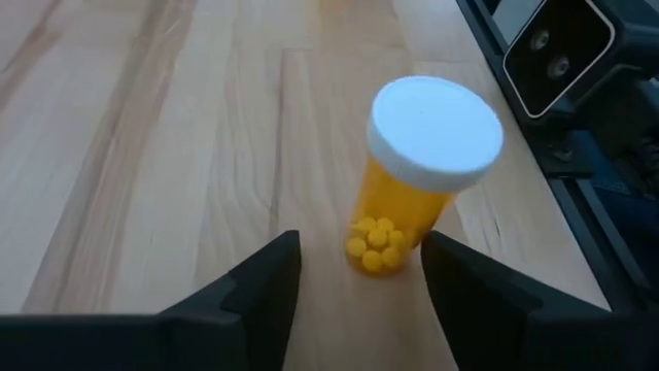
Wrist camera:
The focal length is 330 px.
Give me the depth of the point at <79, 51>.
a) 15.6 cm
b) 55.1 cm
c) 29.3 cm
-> a
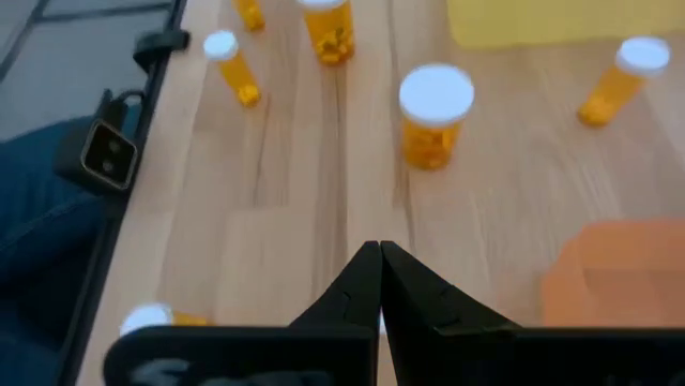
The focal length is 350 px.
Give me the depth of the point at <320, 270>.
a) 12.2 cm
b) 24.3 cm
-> b
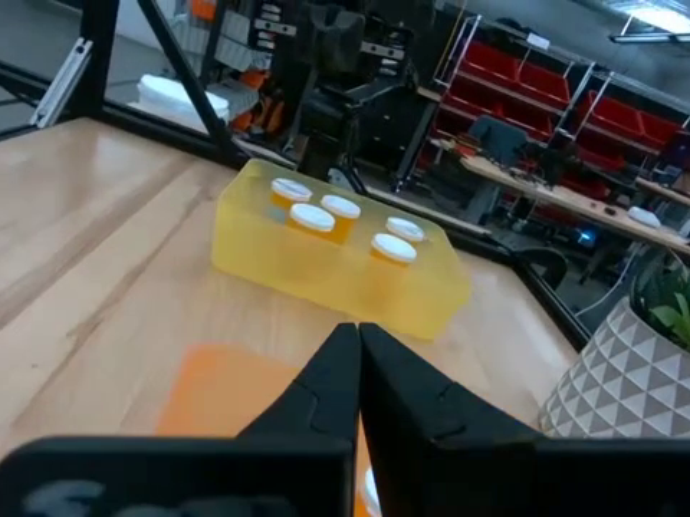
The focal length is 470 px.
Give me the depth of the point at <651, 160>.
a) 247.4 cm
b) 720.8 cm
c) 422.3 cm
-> c
